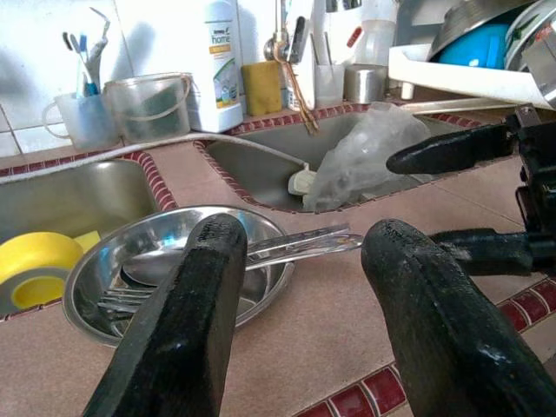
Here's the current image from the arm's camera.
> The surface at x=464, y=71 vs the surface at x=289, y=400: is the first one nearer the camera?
No.
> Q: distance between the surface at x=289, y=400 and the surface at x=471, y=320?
12.9 centimetres.
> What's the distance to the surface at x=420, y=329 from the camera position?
6.9 centimetres.
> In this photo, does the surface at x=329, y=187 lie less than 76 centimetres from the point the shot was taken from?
Yes.
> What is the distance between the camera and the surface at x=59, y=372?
18.5 centimetres.
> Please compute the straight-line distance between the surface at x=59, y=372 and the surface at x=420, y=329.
19.6 centimetres.
